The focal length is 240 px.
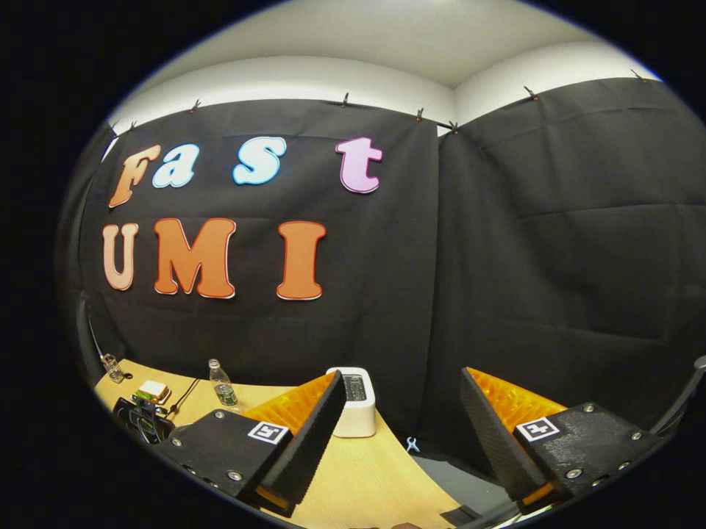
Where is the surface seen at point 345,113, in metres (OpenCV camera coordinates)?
(-0.075, -0.753, 0.839)

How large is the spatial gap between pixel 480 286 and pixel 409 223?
37.0cm

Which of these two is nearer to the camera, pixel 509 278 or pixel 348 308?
pixel 509 278

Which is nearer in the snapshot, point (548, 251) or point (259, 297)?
point (548, 251)

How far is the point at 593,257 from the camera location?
325mm

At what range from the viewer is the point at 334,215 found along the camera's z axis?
802mm

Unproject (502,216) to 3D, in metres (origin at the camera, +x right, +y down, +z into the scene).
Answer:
(0.472, -0.183, 0.629)

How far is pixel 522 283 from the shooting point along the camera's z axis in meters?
0.53

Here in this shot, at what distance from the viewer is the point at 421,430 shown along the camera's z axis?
843mm

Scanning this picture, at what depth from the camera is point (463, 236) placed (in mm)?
812

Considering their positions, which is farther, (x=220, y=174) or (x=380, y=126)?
(x=380, y=126)

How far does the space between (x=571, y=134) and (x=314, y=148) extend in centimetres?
88.6

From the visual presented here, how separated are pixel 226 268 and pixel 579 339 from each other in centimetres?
106.9

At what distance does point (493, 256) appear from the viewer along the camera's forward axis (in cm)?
65.6

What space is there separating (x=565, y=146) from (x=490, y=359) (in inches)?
31.44

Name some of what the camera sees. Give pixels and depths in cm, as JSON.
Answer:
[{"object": "white appliance", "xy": [354, 402], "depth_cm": 45.3}]

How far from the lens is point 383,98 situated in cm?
151.4

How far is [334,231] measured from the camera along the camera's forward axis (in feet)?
2.64
